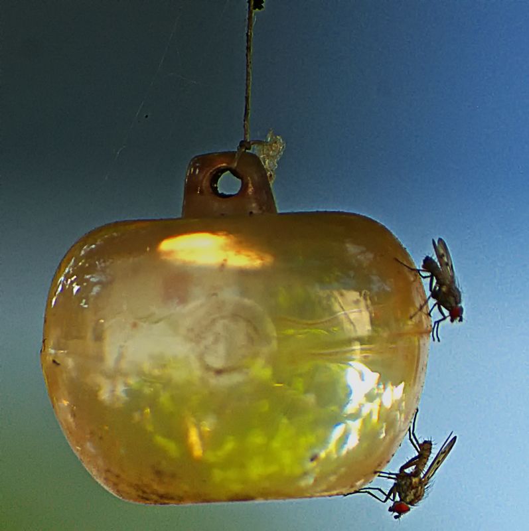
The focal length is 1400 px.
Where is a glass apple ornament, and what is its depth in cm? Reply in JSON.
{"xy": [235, 348], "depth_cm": 9.5}
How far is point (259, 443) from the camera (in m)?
0.097
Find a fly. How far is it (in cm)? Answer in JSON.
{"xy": [411, 474], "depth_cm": 12.2}
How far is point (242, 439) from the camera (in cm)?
9.7
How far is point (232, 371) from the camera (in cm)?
9.5
